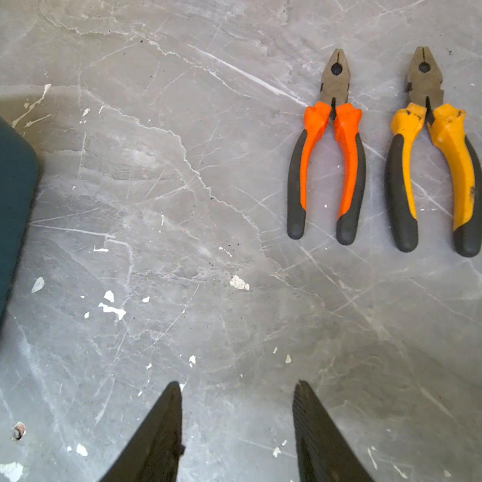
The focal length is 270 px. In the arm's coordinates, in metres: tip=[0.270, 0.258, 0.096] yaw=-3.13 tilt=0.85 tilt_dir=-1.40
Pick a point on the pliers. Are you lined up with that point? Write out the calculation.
Pliers: pixel (444, 117)
Where the gripper would land if lowered vertically: (256, 378)
Error right in the image ≈ 0.142 m
Error up in the image ≈ 0.164 m
Image right, in the arm's axes = (cos(yaw), sin(yaw)) = (cos(-3.13), sin(-3.13)) = (-1.000, -0.012)
Image up, in the arm's axes = (-sin(yaw), cos(yaw)) = (0.012, -1.000)
Move = error right × image right + error up × image up = 0.142 × (-1.000, -0.012) + 0.164 × (0.012, -1.000) = (-0.140, -0.166) m
New position = tip + move = (0.270, 0.258) + (-0.140, -0.166) = (0.130, 0.092) m
Length of the move = √((-0.140)² + (-0.166)²) = 0.217 m
Lined up (within 0.02 m)? 0.217 ≥ 0.02, so no
